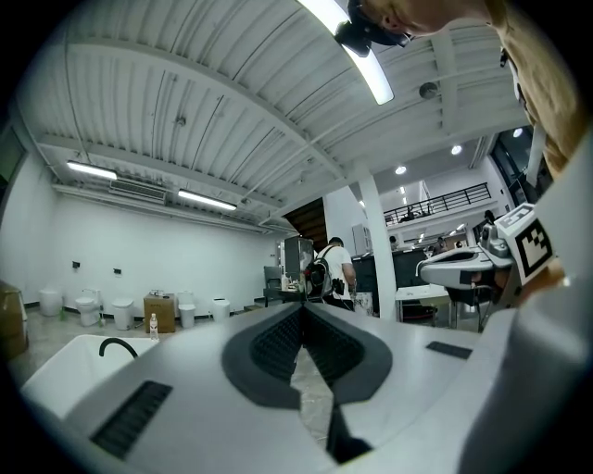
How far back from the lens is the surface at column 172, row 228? Maybe 106.6 in.
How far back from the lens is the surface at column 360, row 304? Maybe 54.7 in.
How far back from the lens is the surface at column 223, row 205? Maybe 102.5 in.
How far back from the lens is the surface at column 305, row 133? Maybe 62.8 in.
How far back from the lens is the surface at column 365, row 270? Maybe 84.6 in.
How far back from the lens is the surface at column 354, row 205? Maybe 163.0 in.
